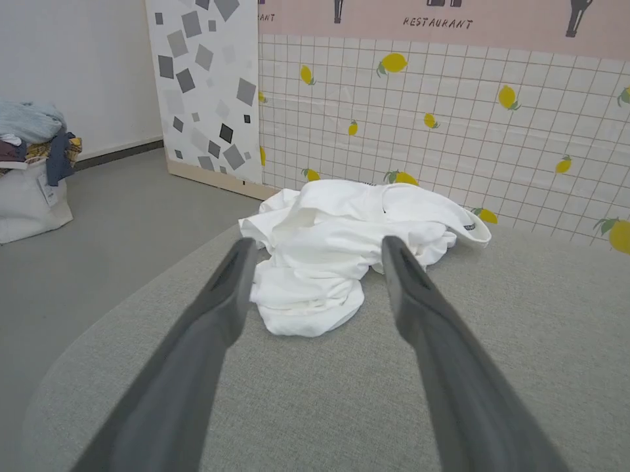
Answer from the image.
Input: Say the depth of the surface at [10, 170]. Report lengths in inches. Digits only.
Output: 35.8
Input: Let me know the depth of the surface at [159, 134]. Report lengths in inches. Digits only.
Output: 72.7
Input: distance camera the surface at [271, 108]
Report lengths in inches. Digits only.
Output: 45.0
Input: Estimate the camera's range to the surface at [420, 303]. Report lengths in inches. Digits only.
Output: 3.3
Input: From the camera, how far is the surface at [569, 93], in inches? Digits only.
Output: 30.3
